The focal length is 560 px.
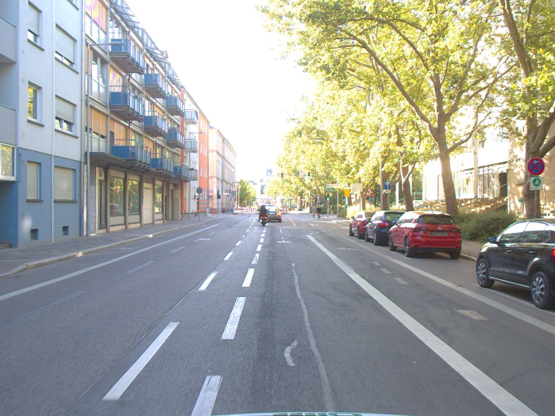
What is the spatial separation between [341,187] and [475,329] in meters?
60.5

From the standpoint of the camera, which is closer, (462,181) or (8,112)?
(8,112)

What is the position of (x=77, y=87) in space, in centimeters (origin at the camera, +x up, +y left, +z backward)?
(519, 901, -2544)

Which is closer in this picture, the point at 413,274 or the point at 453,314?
the point at 453,314

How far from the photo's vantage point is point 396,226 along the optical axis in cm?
2070

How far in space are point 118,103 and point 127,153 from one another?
2.63 metres

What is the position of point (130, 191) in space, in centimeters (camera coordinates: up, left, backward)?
(106, 1011, -3861)

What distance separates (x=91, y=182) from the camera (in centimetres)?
2808

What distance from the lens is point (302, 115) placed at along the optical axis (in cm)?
6415

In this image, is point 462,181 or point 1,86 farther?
point 462,181

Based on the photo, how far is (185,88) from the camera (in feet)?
180

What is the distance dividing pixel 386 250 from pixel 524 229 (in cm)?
1112

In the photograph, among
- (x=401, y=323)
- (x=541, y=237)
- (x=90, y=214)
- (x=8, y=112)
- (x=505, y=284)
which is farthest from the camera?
(x=90, y=214)

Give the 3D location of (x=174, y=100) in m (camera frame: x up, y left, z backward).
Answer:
(8.57, 8.54, -46.77)

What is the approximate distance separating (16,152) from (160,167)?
62.6ft

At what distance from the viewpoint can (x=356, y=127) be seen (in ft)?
166

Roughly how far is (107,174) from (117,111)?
339 centimetres

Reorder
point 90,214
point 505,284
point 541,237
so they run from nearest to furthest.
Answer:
point 541,237
point 505,284
point 90,214

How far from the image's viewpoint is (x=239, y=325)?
286 inches

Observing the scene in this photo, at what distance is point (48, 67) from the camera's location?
2212 cm

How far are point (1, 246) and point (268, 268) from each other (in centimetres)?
1022

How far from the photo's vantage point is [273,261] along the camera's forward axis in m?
16.2

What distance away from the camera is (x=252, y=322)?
7.57 m
